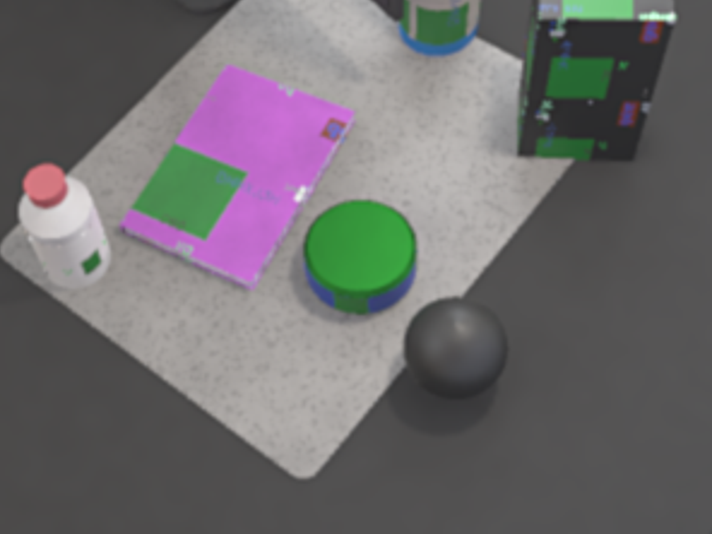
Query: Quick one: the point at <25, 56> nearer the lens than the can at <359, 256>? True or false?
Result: false
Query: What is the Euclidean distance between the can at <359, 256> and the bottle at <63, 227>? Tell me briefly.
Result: Looks like 0.219m.
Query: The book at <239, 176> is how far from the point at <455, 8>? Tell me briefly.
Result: Approximately 0.218m.
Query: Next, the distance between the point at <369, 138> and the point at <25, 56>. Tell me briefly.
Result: Somewhere around 0.318m.
